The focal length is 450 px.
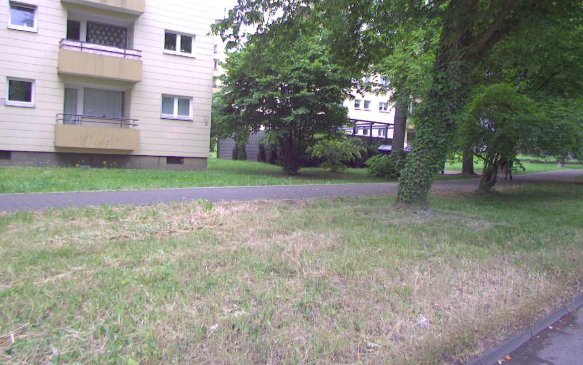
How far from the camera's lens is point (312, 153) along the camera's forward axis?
2344 cm

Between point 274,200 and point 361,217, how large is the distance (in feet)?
8.45

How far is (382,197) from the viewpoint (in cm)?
1178

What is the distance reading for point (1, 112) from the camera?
1489 cm

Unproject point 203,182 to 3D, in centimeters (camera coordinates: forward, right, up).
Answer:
(1277, -252, -1)

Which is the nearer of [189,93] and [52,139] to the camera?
[52,139]

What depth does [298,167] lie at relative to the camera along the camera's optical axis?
65.5ft

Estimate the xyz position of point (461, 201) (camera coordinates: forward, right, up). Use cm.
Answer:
(1141, 400, -40)

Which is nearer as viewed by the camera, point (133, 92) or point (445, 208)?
point (445, 208)

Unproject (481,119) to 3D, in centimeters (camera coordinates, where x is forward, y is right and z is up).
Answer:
(1199, 472, 154)

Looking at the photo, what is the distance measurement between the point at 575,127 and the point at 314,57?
10.0 metres

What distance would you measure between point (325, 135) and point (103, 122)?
9.86 metres

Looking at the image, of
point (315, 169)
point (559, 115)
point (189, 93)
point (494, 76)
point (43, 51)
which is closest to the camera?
point (559, 115)

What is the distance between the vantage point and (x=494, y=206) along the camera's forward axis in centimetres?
1058

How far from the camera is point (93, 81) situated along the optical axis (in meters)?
16.6

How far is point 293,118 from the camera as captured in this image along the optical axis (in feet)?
56.4

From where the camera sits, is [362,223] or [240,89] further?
[240,89]

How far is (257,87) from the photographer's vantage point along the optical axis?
1733 centimetres

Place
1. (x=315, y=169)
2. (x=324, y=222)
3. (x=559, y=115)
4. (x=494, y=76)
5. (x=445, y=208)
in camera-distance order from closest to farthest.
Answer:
(x=324, y=222) < (x=445, y=208) < (x=559, y=115) < (x=494, y=76) < (x=315, y=169)

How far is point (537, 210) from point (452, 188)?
15.7ft

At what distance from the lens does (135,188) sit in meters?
10.7

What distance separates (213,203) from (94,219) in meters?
2.90

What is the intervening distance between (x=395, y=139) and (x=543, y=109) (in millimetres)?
9654
